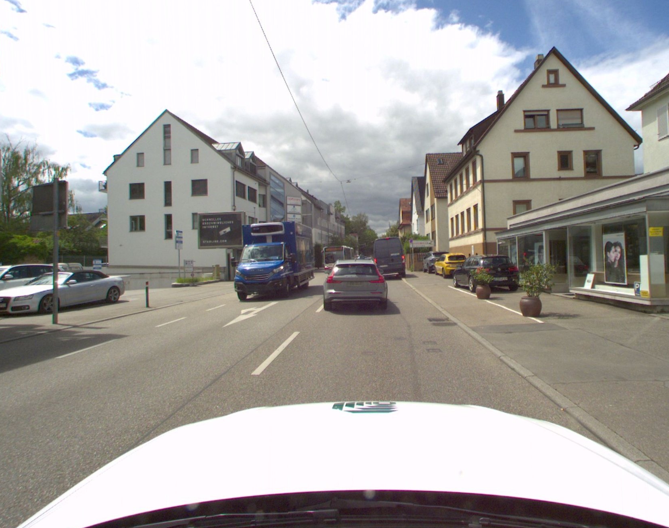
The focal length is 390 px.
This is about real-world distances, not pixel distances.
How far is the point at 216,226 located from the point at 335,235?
49423 millimetres

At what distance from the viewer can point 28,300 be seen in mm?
12973

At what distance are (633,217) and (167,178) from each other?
38742 mm

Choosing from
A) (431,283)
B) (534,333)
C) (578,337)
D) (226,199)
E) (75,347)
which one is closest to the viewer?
(578,337)

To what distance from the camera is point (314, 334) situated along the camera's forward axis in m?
7.89

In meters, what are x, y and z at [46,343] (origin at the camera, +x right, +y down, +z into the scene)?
(-5.78, 1.57, 8.32)

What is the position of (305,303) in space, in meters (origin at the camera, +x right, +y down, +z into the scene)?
(-0.94, 1.29, 13.28)

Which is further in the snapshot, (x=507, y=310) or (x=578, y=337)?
(x=507, y=310)

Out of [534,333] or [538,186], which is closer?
[534,333]

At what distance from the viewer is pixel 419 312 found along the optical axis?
421 inches

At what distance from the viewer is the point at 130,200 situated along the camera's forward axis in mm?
39884

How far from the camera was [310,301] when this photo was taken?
1371 centimetres

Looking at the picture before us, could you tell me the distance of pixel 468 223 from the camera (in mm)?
26332

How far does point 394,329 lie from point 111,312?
9801mm

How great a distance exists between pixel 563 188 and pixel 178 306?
21524mm

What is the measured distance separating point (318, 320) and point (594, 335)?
5.74 meters

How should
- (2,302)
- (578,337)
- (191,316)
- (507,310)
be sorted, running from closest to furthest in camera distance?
(578,337) < (507,310) < (191,316) < (2,302)

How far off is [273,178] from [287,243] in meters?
38.8

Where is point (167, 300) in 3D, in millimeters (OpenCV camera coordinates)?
(-6960, 1477, 16934)

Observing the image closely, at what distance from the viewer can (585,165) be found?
22.1 m

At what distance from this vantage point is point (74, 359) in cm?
666

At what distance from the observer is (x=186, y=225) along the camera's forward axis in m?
38.6

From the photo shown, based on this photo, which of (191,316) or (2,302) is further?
(2,302)
